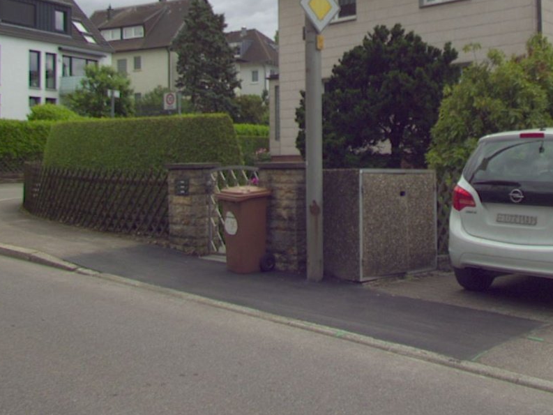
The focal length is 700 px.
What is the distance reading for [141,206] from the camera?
997cm

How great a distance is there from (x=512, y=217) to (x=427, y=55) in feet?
24.4

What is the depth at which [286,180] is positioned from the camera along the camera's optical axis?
7.73 meters

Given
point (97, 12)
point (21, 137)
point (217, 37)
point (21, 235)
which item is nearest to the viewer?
point (21, 235)

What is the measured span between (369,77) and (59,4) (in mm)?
37561

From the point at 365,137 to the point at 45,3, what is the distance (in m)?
37.6

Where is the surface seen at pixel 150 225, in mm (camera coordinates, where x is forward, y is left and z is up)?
(9794, 1712, -222)

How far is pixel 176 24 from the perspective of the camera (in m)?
56.0

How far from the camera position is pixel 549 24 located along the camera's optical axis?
53.6 ft

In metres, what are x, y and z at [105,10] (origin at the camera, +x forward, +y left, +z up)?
(59.91, 14.81, 16.59)

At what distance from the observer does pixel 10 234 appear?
10719 mm

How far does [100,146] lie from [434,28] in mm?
9547

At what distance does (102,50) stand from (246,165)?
43357 mm

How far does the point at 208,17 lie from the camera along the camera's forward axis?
5222 centimetres

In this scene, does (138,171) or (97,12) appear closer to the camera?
(138,171)

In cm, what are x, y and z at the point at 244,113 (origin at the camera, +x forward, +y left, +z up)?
(5545, 256, 735)

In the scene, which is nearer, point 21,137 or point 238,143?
point 238,143

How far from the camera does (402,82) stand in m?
12.5

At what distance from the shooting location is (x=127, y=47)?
185 ft

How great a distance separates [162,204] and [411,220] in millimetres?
4356

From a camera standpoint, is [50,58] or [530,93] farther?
[50,58]

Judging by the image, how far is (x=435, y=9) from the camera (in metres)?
17.4

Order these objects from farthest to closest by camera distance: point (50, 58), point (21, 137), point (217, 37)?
1. point (217, 37)
2. point (50, 58)
3. point (21, 137)
